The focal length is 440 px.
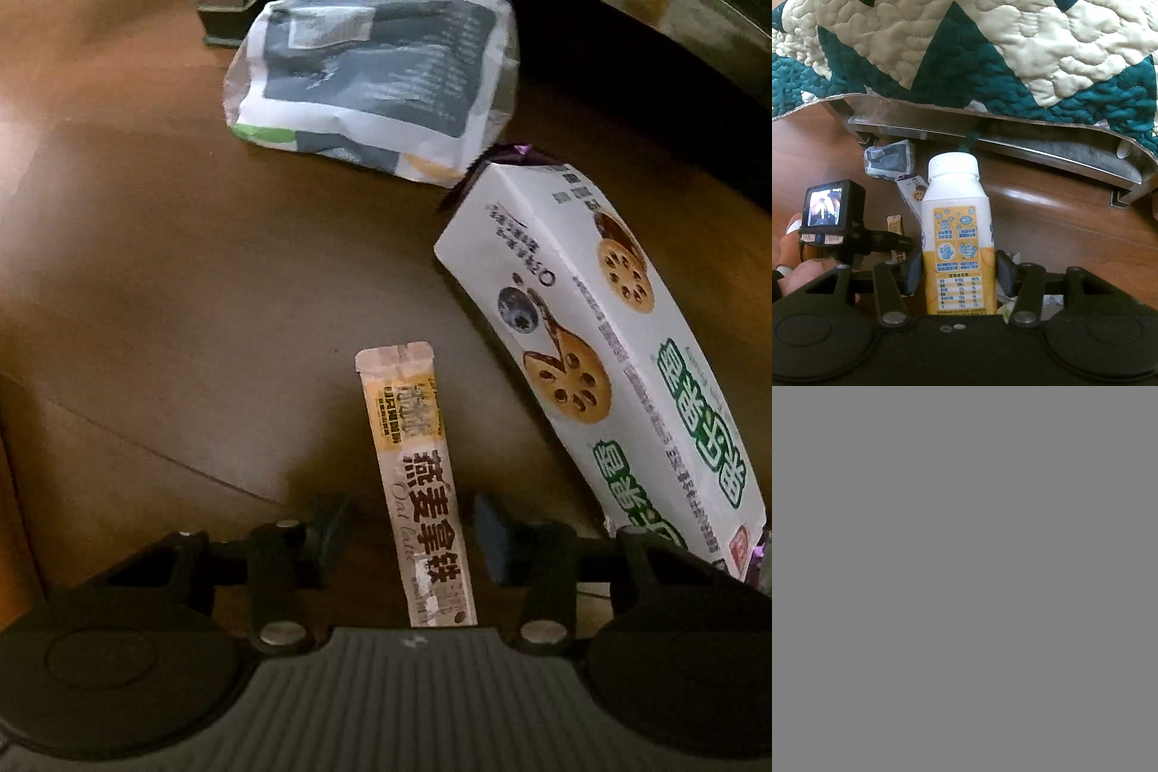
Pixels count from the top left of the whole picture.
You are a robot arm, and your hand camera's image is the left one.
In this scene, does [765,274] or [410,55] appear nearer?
[410,55]

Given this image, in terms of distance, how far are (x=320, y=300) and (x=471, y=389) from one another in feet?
0.21

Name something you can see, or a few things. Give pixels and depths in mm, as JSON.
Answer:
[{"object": "tan oat-latte sachet", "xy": [415, 475], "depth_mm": 151}, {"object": "white cookie box", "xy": [603, 356], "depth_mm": 117}]

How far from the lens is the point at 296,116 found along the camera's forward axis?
14.5cm

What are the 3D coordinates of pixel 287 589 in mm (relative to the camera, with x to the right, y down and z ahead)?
(-18, 36, 72)

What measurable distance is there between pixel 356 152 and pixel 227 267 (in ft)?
0.22

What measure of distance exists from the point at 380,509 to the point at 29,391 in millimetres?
171

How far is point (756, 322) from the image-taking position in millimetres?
164

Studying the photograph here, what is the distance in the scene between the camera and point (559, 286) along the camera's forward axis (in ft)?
0.39

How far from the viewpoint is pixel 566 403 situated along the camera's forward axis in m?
0.14

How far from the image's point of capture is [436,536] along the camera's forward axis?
150mm

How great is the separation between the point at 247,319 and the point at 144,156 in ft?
0.34

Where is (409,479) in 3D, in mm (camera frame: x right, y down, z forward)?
(8, 32, 151)

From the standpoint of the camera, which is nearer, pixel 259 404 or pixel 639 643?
pixel 639 643

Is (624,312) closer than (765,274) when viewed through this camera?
Yes

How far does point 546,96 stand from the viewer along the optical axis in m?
0.17

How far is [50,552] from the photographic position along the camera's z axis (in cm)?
15.5

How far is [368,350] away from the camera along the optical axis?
6.20 inches
